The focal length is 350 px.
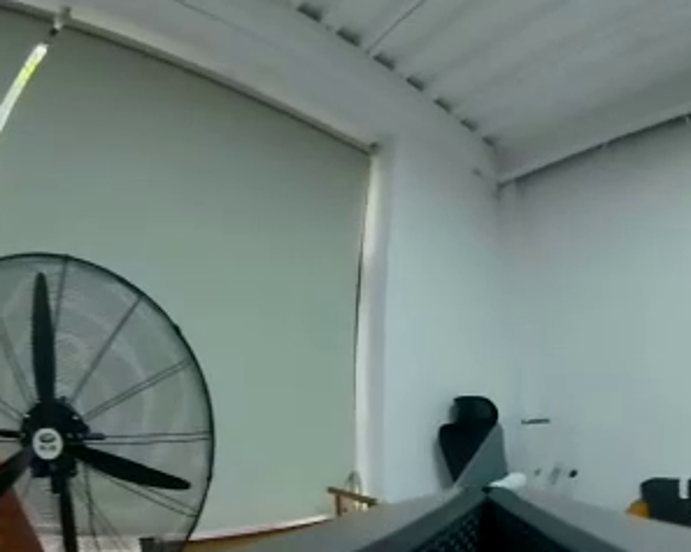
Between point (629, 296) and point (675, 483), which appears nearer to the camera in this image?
point (675, 483)

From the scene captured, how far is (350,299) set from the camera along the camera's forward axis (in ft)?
5.842

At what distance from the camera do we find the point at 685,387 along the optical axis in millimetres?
1132

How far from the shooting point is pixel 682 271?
1.273 metres

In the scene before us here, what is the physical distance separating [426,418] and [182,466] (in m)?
1.146

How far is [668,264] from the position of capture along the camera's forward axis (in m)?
1.348

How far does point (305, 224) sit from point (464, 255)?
3.093 ft

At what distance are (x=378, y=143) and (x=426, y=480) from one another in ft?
6.092

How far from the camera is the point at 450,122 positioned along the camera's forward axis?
2.127m

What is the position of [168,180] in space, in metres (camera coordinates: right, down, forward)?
(-0.724, -0.382, 1.461)

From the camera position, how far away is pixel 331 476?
1.458 metres

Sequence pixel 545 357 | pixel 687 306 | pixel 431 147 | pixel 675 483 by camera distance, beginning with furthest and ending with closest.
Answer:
pixel 431 147
pixel 545 357
pixel 687 306
pixel 675 483

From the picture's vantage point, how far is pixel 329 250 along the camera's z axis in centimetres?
178.1

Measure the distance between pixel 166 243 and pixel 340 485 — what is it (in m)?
1.228

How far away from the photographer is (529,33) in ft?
4.714

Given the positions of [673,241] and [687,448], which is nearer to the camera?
[687,448]

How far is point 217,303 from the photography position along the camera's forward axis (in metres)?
1.450

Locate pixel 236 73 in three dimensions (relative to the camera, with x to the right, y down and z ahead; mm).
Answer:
(-557, -938, 1642)

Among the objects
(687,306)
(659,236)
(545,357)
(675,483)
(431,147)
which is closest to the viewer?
(675,483)

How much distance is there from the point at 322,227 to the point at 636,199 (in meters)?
1.803

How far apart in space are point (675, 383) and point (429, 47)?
2.213 m

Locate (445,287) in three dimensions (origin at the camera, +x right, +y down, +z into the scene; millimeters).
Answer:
(539, 60, 1885)

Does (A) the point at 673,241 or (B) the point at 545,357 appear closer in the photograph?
(A) the point at 673,241
